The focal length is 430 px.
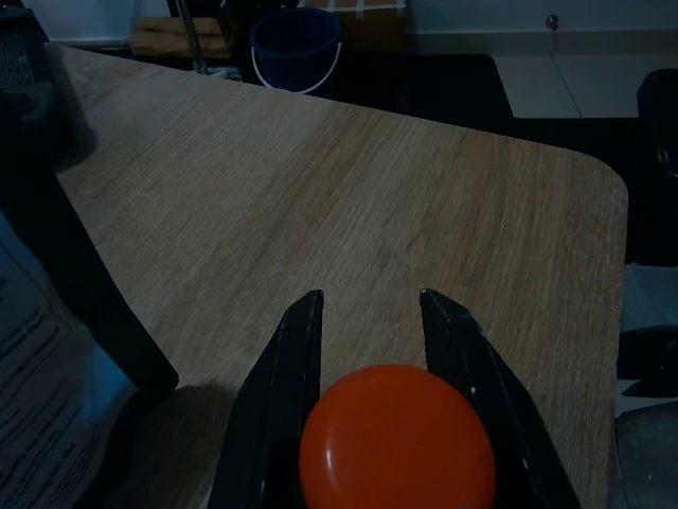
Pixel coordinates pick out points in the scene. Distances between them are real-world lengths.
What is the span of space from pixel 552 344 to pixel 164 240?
196mm

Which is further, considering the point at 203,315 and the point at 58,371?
the point at 203,315

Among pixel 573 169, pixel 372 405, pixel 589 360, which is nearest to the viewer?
pixel 372 405

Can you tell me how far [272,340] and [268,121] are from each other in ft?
0.757

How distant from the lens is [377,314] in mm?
195

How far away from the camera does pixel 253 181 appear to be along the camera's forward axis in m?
0.256

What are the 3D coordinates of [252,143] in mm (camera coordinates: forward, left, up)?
(277, 55, 73)

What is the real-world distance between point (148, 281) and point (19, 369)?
0.386 feet

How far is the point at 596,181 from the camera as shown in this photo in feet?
0.789

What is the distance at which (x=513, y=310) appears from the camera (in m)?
0.191

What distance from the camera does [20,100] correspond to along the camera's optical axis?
272 millimetres

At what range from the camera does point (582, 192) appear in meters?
0.235

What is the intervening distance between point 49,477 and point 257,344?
8.7cm

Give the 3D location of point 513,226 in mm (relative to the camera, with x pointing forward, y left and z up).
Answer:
(222, -91, 16)

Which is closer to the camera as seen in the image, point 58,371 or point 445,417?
point 445,417

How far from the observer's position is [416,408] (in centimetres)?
6.3

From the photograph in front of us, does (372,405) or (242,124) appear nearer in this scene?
(372,405)

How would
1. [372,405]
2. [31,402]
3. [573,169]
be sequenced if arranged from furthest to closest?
[573,169] → [31,402] → [372,405]

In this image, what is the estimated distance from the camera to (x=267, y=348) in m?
0.088

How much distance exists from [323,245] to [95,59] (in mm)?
292

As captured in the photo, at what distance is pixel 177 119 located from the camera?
11.81 inches

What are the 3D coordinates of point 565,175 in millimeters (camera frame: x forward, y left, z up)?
(244, -130, 47)

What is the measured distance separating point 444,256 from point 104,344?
0.495 feet
